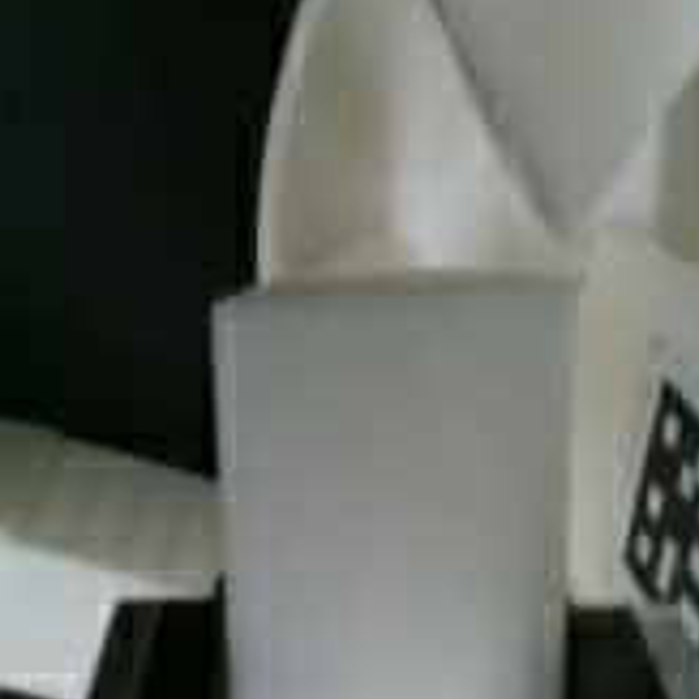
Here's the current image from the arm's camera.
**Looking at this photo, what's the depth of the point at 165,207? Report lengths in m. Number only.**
0.162

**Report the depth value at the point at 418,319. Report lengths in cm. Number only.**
7.2

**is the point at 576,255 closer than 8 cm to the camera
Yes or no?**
no

